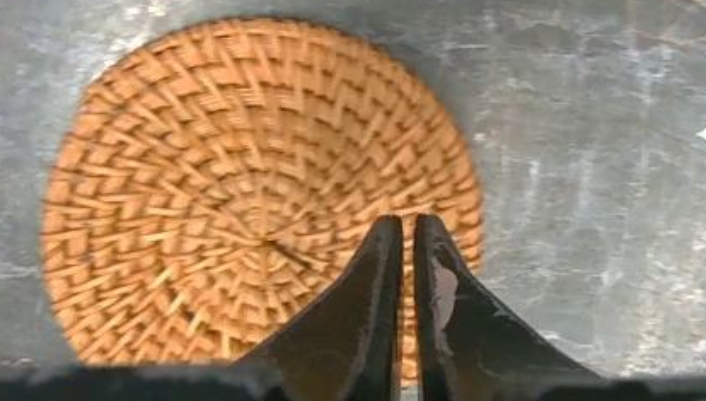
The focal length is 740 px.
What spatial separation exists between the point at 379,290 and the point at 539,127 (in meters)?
0.083

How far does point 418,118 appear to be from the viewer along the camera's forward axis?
0.163m

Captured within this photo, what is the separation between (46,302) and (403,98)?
0.093 meters

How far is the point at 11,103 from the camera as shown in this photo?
160 mm

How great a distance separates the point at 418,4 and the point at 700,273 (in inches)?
3.99

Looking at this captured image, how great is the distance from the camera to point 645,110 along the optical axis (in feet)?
0.559

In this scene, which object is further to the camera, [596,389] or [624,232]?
[624,232]

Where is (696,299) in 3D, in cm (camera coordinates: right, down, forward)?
(9.0, 2.6, 18.8)

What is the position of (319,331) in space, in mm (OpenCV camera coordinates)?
(-4, 16, 91)

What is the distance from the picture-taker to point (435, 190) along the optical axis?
0.553ft

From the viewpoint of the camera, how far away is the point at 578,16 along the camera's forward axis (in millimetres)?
162

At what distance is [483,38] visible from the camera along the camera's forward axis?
162 mm

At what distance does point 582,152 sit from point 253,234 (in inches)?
3.13

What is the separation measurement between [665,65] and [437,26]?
2.21 inches

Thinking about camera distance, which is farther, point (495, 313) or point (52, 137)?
point (52, 137)

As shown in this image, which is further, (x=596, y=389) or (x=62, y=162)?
(x=62, y=162)

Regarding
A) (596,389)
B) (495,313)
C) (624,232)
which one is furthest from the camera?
(624,232)

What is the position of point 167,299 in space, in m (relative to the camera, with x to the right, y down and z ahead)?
(-0.041, 0.022, 0.171)

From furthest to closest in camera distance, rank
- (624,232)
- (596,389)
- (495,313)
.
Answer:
(624,232) > (495,313) > (596,389)

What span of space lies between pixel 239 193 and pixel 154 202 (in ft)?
0.061

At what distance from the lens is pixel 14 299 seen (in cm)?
17.4

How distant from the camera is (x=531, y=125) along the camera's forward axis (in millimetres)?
170

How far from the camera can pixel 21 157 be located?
6.45 inches
